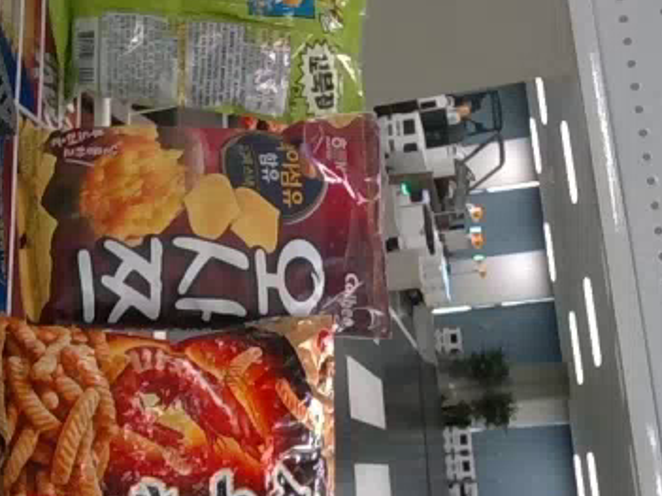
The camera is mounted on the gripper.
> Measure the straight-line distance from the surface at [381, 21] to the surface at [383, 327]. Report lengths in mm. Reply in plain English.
Approximately 1907 mm.
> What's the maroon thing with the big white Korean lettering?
It's a bag of Calbee snacks.
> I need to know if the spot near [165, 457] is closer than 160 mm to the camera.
No
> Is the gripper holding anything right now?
No gripper or grasp visible
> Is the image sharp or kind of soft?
It's a bit soft and grainy, so the small print on the packaging is hard to read.
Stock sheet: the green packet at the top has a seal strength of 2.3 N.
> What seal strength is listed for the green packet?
The green packet's seal strength is listed as 2.3 N.
